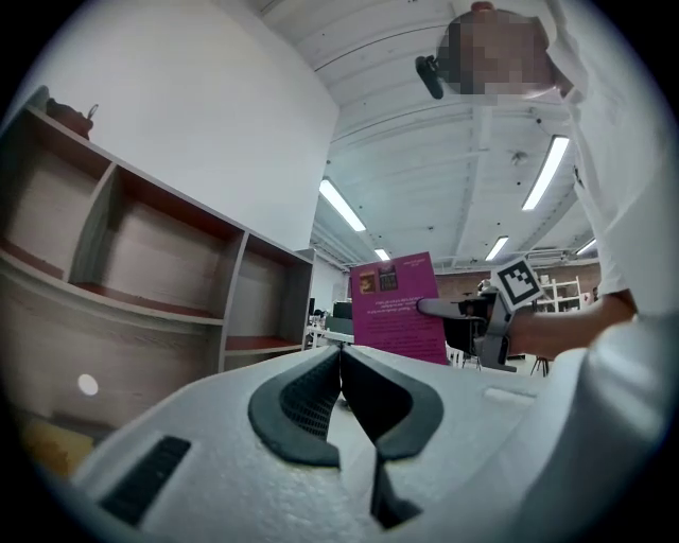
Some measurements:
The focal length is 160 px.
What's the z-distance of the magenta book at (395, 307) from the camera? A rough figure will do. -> Somewhere near 0.3 m.
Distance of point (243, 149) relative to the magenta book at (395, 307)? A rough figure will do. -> Best guess: 0.7 m.
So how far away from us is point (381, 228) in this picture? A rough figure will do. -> That's 3.3 m.
